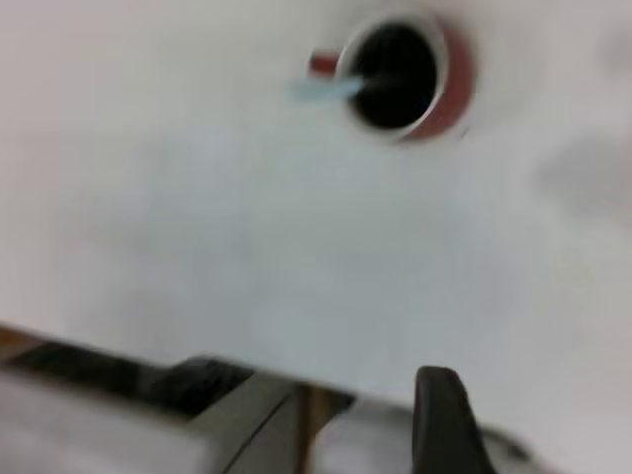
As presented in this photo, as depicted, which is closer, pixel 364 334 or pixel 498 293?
pixel 498 293

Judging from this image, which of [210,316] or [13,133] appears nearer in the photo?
[210,316]

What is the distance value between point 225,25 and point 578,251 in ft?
1.210

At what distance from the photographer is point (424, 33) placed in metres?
0.422

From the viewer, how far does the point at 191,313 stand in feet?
2.156

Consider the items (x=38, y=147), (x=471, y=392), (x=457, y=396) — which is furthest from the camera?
(x=38, y=147)

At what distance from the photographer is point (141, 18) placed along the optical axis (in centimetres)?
61.6

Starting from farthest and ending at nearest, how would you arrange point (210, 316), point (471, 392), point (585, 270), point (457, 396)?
point (210, 316) → point (471, 392) → point (585, 270) → point (457, 396)

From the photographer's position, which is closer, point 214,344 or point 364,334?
point 364,334

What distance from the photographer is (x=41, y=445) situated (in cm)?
66.5

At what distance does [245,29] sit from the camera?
0.567 meters

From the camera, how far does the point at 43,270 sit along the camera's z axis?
747 millimetres

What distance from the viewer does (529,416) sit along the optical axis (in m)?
0.520

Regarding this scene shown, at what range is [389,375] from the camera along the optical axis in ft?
1.868

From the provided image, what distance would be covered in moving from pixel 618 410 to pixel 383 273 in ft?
0.712

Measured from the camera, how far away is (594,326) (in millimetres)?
486

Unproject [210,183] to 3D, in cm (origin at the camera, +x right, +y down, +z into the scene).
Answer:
(-10.7, -5.4, 61.7)

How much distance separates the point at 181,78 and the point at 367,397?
362 millimetres

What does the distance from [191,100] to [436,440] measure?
1.831ft

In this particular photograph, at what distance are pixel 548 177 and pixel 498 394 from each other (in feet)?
0.622

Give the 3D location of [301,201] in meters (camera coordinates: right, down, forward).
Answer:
(-0.013, -0.033, 0.576)

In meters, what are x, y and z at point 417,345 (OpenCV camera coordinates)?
(0.092, 0.098, 0.553)

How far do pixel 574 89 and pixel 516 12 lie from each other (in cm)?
7.2
